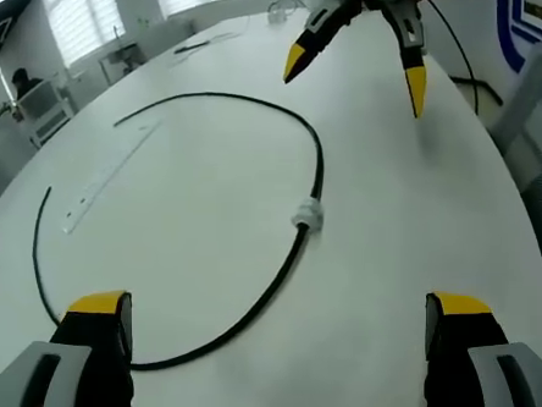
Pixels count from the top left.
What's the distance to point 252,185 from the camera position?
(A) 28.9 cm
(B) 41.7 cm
A
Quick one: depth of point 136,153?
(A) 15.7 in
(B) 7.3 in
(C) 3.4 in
A
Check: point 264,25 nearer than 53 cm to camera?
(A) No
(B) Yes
A
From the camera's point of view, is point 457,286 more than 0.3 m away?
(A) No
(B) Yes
A
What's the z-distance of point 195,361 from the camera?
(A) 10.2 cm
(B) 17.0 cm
B
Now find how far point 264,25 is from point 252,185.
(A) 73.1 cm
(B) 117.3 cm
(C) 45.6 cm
B
